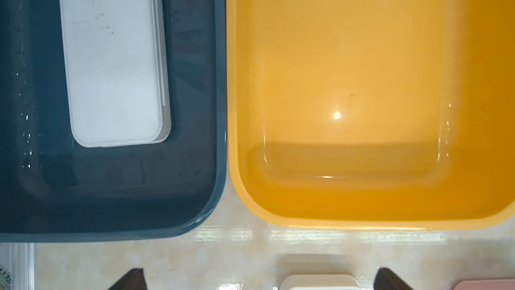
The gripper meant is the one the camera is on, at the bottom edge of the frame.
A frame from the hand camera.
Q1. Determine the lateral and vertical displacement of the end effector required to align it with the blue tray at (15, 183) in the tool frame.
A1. 25.5 cm left; 5.4 cm down.

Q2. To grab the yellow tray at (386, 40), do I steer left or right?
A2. Right.

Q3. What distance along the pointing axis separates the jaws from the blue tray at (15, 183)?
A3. 14.2 cm.

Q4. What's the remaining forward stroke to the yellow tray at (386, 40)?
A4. 21.0 cm.

